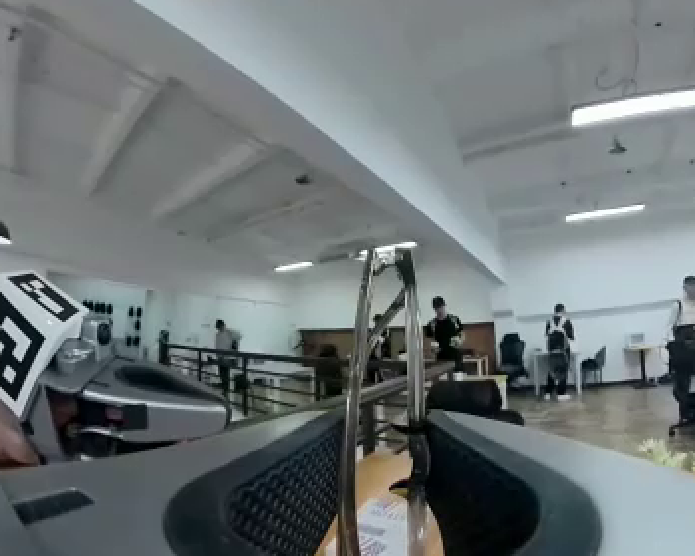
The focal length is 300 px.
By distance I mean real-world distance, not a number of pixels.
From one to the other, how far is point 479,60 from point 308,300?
5272 mm

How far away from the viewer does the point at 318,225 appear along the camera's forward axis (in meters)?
5.79

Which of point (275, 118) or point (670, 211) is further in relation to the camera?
point (670, 211)

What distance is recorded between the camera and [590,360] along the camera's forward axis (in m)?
4.18

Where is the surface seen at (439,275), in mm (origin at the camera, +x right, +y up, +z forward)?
(2004, 54, 6332)

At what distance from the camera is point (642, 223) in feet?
12.46

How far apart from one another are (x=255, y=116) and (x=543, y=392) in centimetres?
593.8

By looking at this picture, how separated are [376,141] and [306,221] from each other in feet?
13.36

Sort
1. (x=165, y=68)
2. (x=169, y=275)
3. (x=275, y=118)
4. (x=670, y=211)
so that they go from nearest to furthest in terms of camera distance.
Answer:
(x=165, y=68)
(x=275, y=118)
(x=670, y=211)
(x=169, y=275)

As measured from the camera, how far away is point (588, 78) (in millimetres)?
2005

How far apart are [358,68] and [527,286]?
517.9cm

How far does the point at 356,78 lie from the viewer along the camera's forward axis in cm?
155.2

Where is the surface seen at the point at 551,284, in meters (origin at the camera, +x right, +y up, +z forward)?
(3.819, -0.172, 4.883)

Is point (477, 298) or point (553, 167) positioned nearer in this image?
point (553, 167)

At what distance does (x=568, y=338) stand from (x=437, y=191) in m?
3.96

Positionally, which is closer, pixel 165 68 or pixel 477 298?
pixel 165 68

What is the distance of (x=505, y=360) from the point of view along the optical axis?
5.15 metres

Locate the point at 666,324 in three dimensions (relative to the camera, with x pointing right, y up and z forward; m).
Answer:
(5.434, -0.919, 3.468)

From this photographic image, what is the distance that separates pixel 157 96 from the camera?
275.6cm

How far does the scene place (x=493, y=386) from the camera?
1.26 metres

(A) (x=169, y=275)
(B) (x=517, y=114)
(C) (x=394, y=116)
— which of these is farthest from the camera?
(A) (x=169, y=275)

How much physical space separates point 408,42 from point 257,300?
5.63 metres

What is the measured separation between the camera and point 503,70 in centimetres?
220.7
